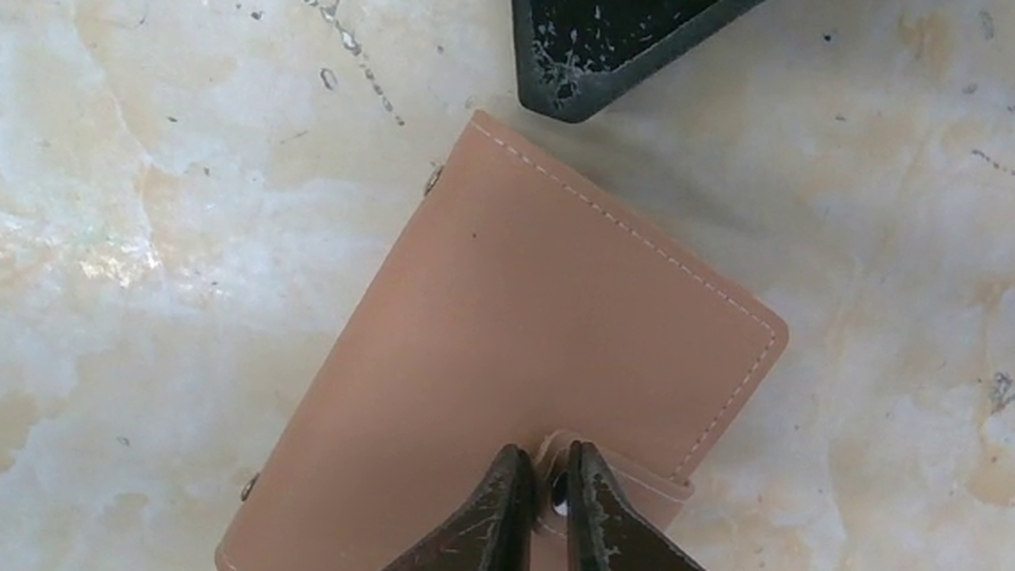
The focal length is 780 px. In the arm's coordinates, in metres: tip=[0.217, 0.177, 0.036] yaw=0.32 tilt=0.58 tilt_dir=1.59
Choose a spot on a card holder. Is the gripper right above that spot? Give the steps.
Card holder: pixel (541, 326)
Spot straight below the gripper: (530, 409)
Gap right in the image ≈ -0.001 m
Gap up in the image ≈ 0.026 m
Image right, in the arm's axes = (cos(yaw), sin(yaw)) = (cos(0.32), sin(0.32)) = (0.949, 0.315)
Image up, in the arm's axes = (-sin(yaw), cos(yaw)) = (-0.315, 0.949)
Move = gap right × image right + gap up × image up = -0.001 × (0.949, 0.315) + 0.026 × (-0.315, 0.949) = (-0.009, 0.024) m
Target = tip + move = (0.217, 0.177) + (-0.009, 0.024) = (0.208, 0.201) m
Distance to move = √((-0.009)² + 0.024²) = 0.026 m
Lined up (within 0.02 m)? 0.026 ≥ 0.02, so no
